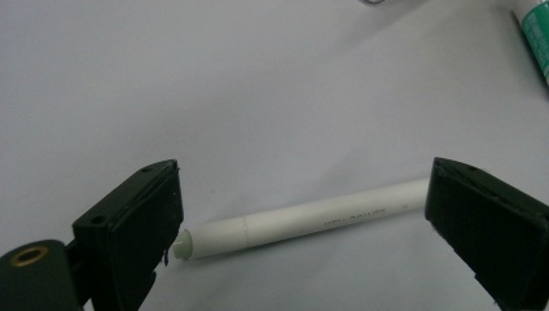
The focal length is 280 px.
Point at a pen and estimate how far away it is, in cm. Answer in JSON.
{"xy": [298, 220], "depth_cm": 11.8}
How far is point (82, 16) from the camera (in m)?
0.191
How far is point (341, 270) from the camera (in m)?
0.118
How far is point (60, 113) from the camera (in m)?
0.150
